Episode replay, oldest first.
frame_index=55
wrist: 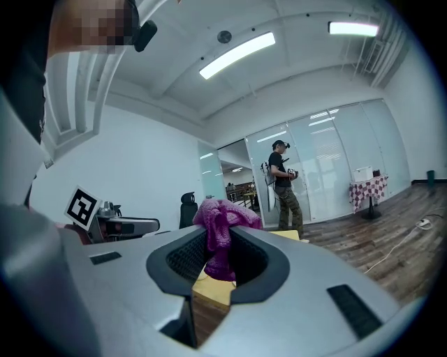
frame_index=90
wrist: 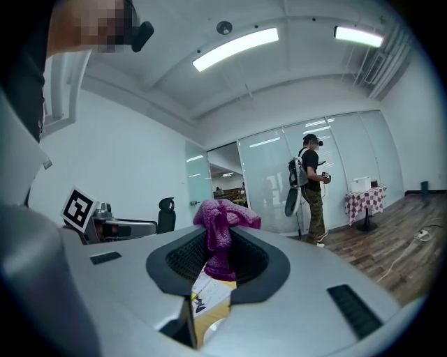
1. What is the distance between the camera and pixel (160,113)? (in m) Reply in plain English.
Somewhere near 1.81m.
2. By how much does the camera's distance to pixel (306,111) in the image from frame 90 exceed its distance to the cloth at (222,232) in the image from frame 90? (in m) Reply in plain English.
1.64m, approximately.
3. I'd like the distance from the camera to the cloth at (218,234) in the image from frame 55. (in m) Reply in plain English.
Looks like 0.09m.
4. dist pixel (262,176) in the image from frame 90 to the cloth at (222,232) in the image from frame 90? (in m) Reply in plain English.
Best guess: 2.23m.
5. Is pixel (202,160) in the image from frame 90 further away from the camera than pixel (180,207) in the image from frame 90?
Yes
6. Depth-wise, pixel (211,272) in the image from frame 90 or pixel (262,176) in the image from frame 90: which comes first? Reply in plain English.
Pixel (211,272) in the image from frame 90 is nearer.
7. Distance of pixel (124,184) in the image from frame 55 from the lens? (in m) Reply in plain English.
1.06m or so.
